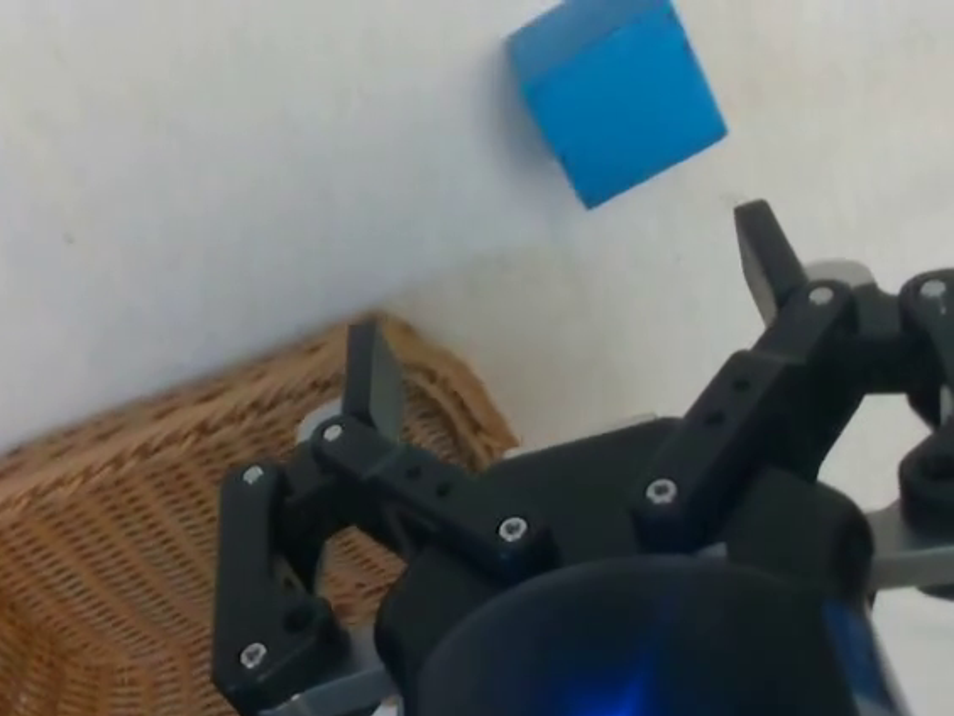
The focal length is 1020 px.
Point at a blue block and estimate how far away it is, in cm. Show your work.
Position in the image: (616, 97)
Opposite edges: (537, 125), (691, 45)
Apparent size = √((691 − 537)² + (125 − 45)²) = 174 px
True size ≈ 4.9 cm
Distance = focal length × true size ÷ apparent size = 1020 × 4.9 ÷ 174 = 28.7 cm
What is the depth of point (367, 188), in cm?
38.4
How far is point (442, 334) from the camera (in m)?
0.425
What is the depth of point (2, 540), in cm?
46.9
